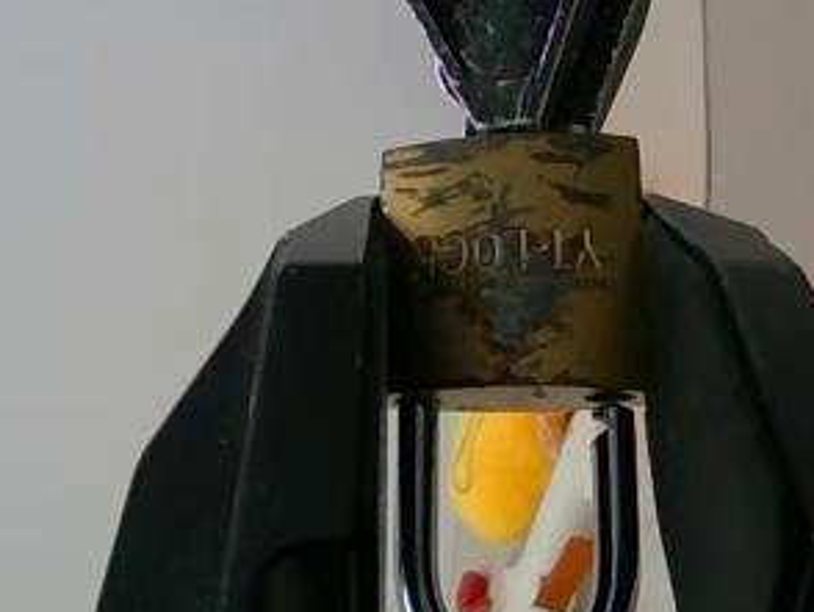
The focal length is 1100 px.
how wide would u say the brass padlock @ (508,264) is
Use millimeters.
20 mm
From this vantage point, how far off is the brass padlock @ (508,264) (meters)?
0.090 m
